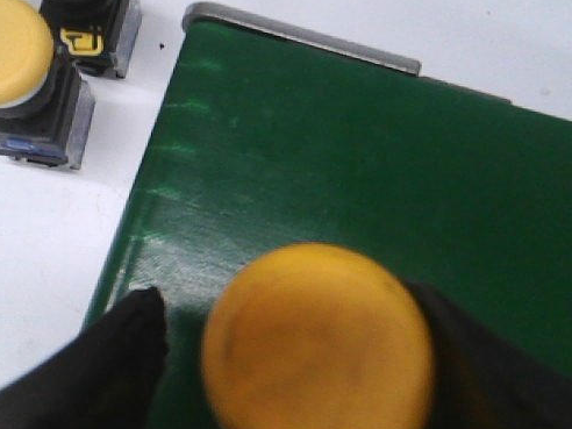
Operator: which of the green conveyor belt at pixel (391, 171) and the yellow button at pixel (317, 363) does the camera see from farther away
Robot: green conveyor belt
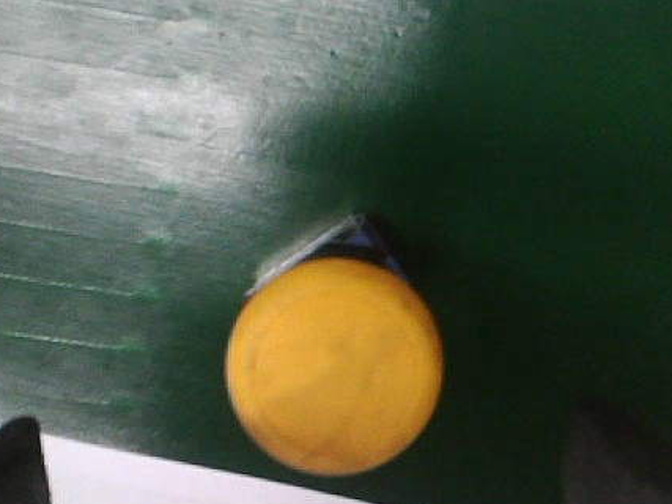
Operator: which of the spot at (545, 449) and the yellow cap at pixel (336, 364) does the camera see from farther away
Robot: spot at (545, 449)
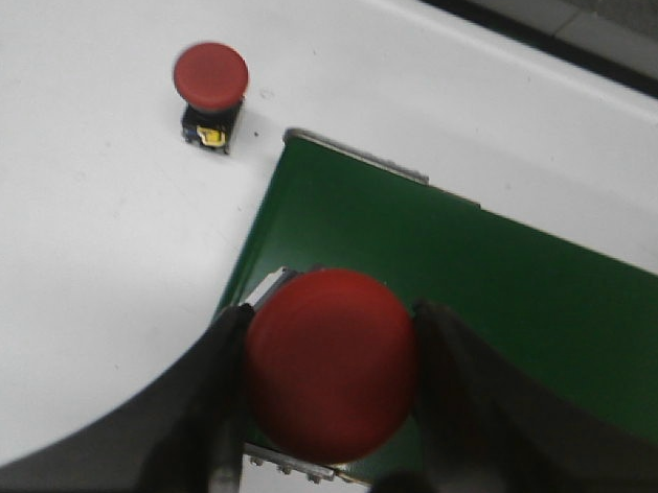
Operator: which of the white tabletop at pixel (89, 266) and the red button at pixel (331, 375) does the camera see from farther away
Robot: white tabletop
